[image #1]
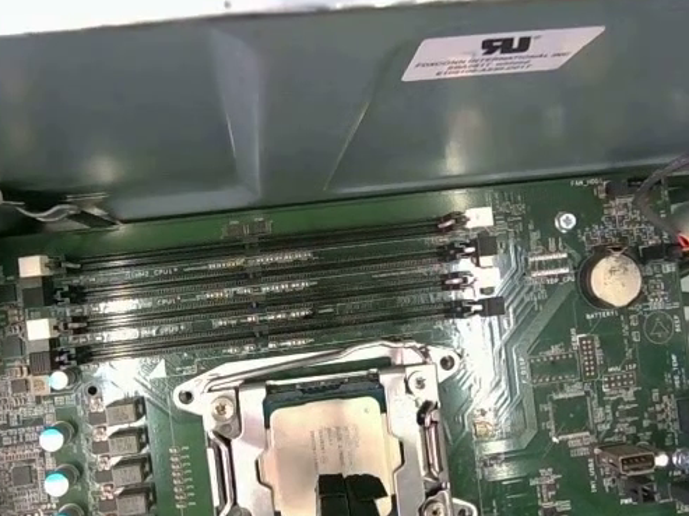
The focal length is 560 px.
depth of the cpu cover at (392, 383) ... 19.4 cm
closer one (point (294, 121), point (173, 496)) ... Point (294, 121)
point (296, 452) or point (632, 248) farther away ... Point (632, 248)
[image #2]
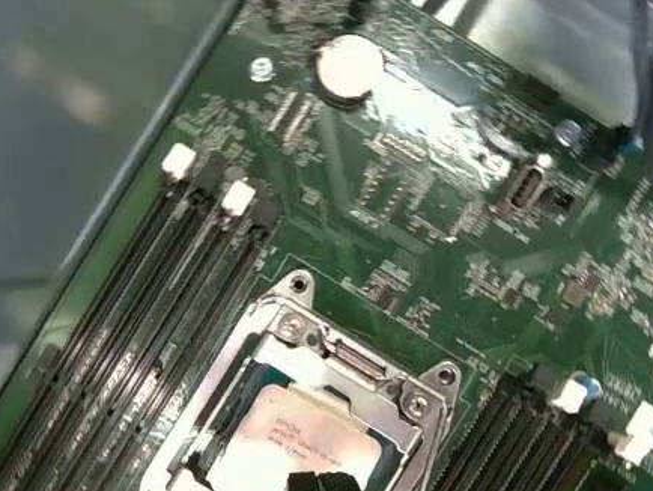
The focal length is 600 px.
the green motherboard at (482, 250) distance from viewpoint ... 19.7 cm
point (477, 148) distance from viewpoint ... 19.8 cm
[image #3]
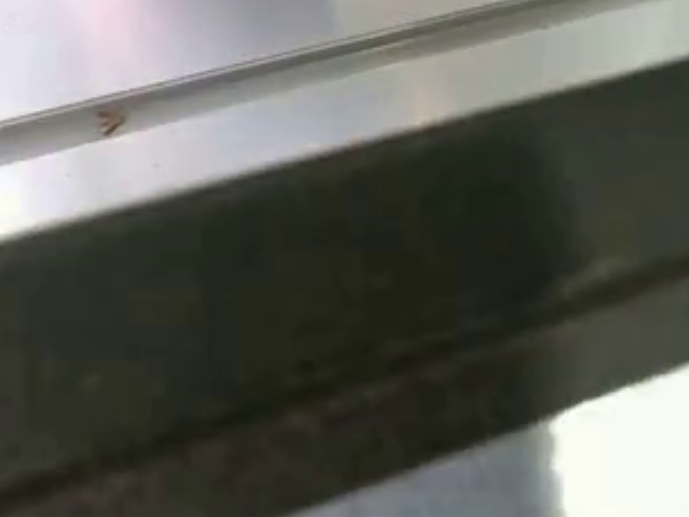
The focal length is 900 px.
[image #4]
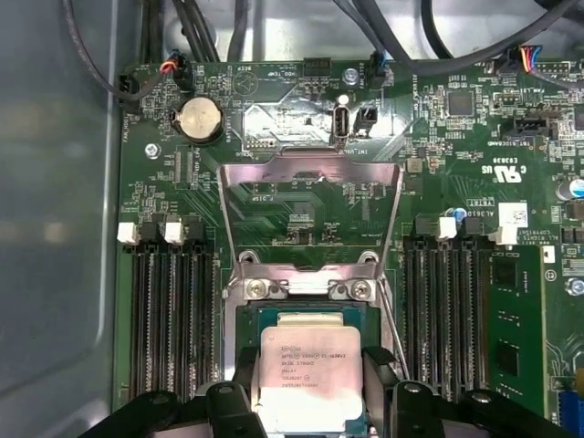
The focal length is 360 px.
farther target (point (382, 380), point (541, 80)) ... Point (541, 80)
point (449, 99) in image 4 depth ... 17.0 cm
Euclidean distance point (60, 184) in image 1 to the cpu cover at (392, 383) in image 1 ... 12.4 cm
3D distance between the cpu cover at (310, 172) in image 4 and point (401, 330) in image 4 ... 8.3 cm
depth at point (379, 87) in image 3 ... 21.8 cm
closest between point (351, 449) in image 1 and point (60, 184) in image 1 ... Point (60, 184) in image 1
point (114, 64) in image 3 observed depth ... 21.3 cm
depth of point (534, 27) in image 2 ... 21.5 cm
